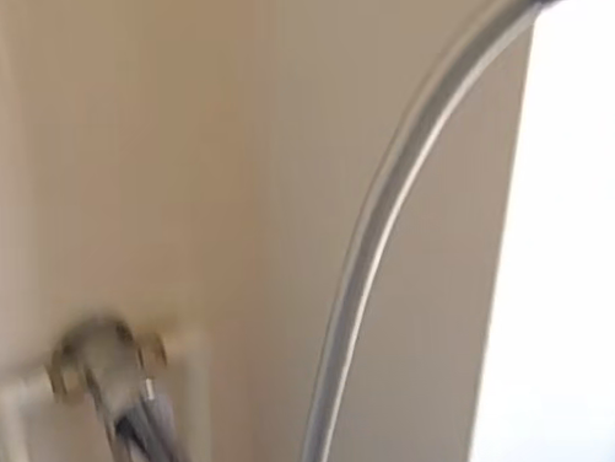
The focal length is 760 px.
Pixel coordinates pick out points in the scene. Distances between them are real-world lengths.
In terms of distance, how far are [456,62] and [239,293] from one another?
1.420 feet

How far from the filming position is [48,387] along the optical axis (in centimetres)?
53.2

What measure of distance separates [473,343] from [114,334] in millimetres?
269

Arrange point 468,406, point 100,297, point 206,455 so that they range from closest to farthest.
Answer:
point 468,406
point 100,297
point 206,455

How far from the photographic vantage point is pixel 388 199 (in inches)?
12.30

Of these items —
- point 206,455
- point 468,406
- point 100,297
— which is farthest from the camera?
point 206,455

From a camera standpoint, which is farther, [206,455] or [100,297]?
[206,455]

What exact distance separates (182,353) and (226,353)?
9.8 centimetres

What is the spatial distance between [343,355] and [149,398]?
0.213m

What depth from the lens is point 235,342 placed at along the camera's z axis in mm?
690

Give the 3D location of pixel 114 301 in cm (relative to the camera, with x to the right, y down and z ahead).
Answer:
(-15.1, 5.5, 59.1)

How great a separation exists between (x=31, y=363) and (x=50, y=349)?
0.058 feet

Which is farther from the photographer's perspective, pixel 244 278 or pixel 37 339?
pixel 244 278

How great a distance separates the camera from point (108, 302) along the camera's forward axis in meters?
0.588

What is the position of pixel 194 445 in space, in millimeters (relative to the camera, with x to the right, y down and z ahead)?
(-94, 178, 631)

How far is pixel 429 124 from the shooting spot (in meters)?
0.289

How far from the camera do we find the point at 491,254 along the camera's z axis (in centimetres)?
46.1

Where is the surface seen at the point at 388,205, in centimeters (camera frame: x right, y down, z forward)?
(3.3, -1.0, 31.4)

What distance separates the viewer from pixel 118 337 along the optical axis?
1.913 ft

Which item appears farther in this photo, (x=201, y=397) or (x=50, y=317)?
(x=201, y=397)

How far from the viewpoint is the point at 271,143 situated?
62.2cm

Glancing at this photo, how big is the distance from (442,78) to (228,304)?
43.3cm

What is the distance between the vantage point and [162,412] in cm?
52.7
